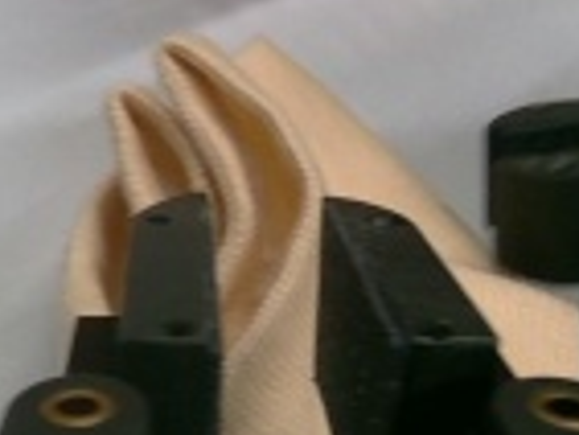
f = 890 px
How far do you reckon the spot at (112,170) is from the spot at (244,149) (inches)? ~1.2 inches
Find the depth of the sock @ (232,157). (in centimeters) I'd say 16.5 centimeters.
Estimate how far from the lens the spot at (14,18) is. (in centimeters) 19.2 centimeters, roughly.
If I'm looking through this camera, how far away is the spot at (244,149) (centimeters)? Close to 16.7 centimeters.
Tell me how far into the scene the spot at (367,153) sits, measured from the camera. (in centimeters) 19.4 centimeters, roughly.
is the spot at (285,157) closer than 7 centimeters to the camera no
